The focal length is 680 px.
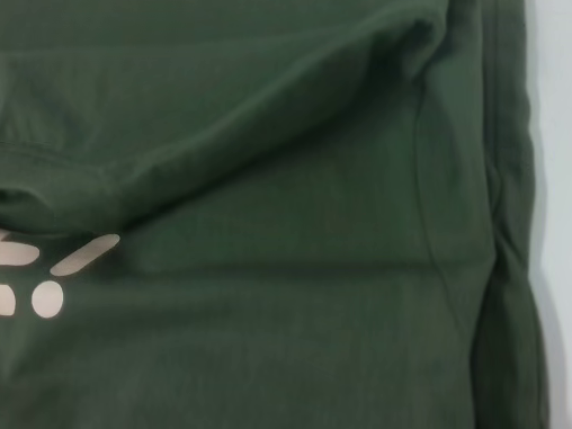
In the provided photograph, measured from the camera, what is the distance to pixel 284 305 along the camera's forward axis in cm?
24.5

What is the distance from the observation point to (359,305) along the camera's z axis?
0.236 m

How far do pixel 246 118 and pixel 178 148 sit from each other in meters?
0.032

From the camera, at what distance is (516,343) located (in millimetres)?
219

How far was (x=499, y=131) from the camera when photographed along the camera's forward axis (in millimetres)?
254

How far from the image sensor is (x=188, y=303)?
258 mm

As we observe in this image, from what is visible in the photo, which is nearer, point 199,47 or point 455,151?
point 455,151

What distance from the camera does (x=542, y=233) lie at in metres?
0.235

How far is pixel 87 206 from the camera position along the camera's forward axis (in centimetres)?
27.8

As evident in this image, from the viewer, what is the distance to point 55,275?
26.1cm

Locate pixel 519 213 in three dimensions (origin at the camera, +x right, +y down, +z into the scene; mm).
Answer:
(80, 0, 238)

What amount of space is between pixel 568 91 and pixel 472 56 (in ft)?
0.124

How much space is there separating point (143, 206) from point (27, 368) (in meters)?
0.076

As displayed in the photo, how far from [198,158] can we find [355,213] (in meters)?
0.064

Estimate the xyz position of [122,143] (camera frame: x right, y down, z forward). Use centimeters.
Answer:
(-7.4, -3.2, 30.6)

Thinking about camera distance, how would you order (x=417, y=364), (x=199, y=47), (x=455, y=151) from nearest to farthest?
(x=417, y=364) < (x=455, y=151) < (x=199, y=47)

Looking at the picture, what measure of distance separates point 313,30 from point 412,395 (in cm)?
16.8

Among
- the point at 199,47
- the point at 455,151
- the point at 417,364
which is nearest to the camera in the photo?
the point at 417,364

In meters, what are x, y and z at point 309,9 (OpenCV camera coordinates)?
(0.011, -0.095, 0.314)

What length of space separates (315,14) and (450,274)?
0.475 ft

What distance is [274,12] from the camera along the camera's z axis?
319mm

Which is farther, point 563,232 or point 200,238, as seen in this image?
point 200,238
